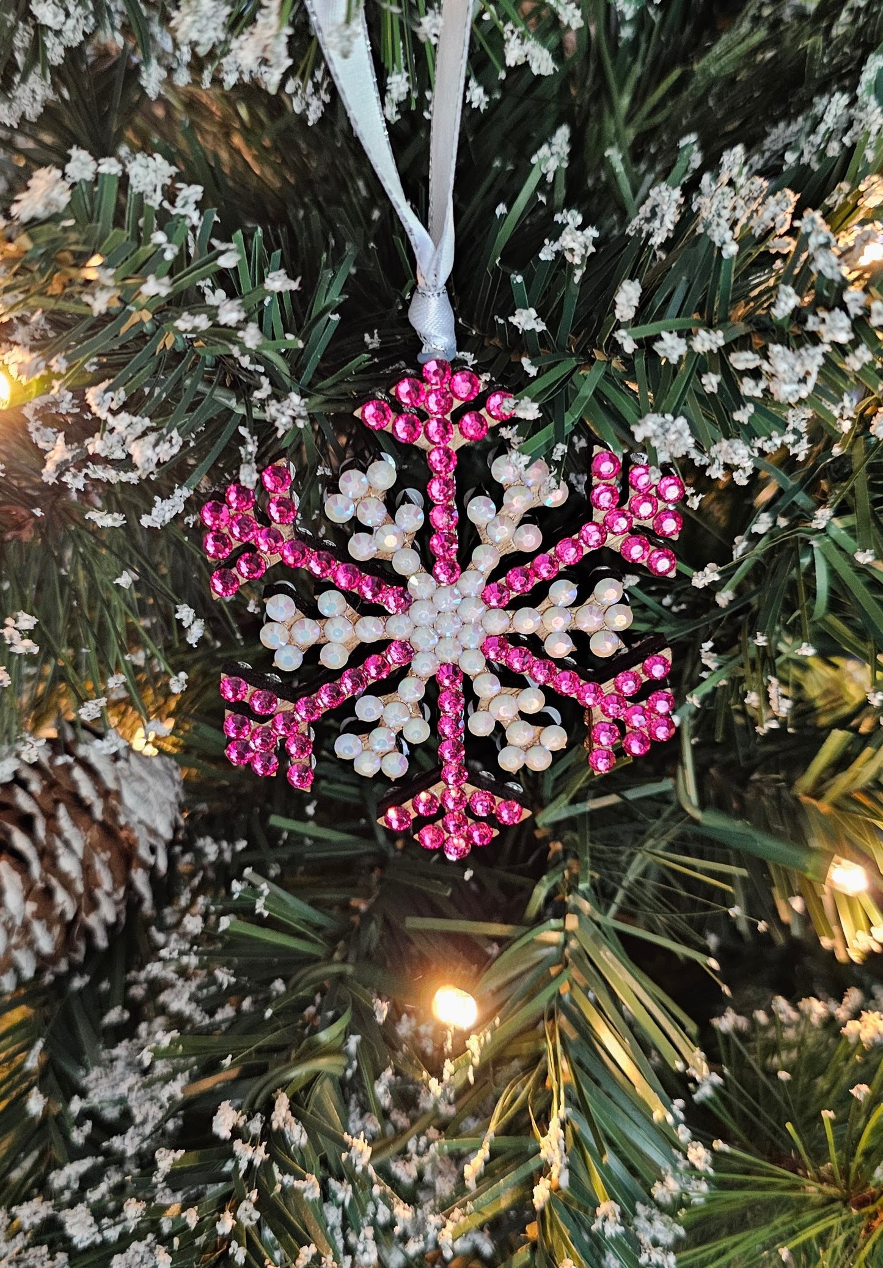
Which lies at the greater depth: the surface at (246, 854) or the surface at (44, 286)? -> the surface at (246, 854)
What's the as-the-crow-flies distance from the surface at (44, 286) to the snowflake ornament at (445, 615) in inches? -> ~3.0 inches
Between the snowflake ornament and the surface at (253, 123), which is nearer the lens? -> the surface at (253, 123)
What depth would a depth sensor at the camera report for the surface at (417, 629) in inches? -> ~6.6 inches
